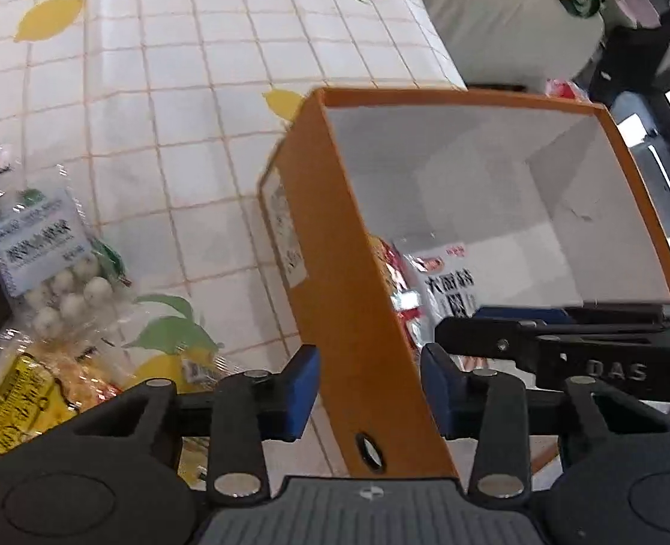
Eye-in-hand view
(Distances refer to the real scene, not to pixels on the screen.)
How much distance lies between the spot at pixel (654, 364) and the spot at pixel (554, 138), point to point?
It comes to 31.5 centimetres.
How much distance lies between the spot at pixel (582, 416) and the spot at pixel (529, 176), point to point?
It comes to 39.3 centimetres.
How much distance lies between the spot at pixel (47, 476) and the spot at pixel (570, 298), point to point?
It comes to 43.9 centimetres.
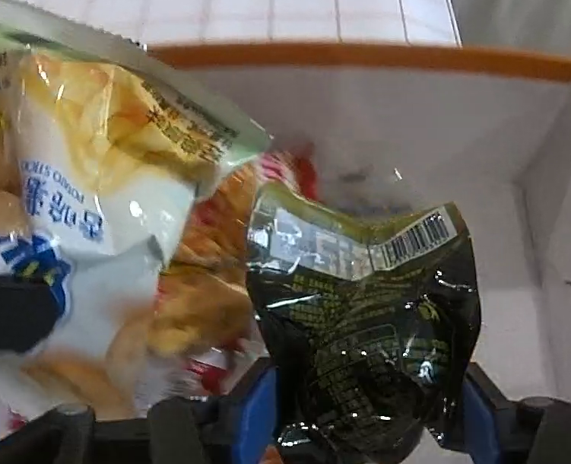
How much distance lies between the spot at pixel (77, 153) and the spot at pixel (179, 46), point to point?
It comes to 10.9 centimetres.
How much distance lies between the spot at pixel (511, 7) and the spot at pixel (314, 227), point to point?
It comes to 53.8 centimetres.
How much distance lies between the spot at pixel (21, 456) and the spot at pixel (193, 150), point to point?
It comes to 9.6 centimetres.
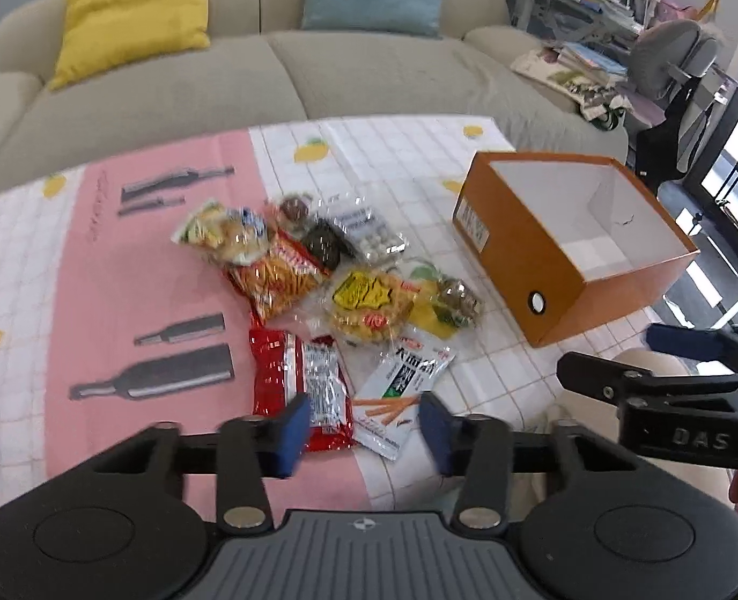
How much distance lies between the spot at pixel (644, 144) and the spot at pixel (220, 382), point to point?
It comes to 145.7 centimetres.
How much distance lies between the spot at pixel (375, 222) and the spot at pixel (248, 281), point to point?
It comes to 15.8 centimetres.
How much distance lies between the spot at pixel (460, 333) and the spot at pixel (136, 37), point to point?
It comes to 102.8 centimetres.
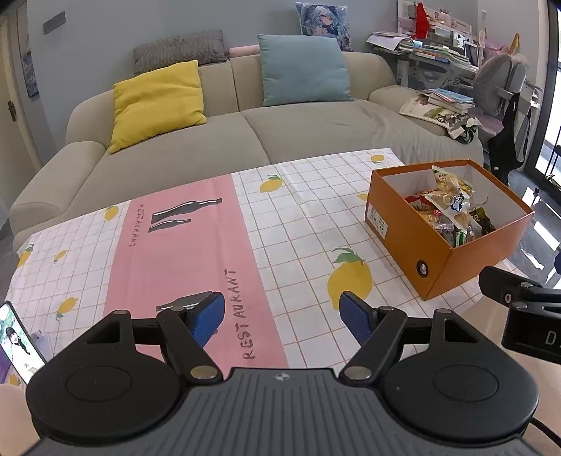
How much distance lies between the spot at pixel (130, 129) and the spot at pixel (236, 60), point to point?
It comes to 65.8 centimetres.
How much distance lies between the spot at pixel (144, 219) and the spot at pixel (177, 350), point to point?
It comes to 57.7 centimetres.
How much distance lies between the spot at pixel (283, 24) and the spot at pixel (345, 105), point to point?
It comes to 70.0 centimetres.
